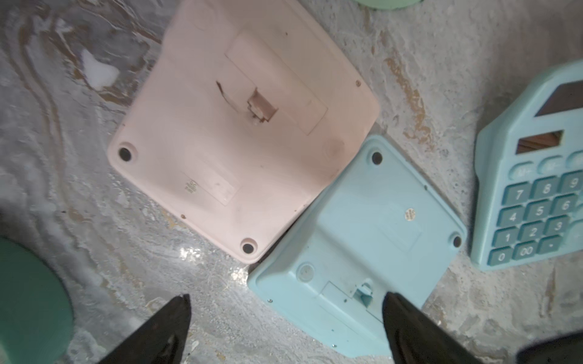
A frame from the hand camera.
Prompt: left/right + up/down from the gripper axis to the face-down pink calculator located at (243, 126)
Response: 22 millimetres to the left, 66 millimetres up

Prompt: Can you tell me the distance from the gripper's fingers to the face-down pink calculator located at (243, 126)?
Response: roughly 84 millimetres

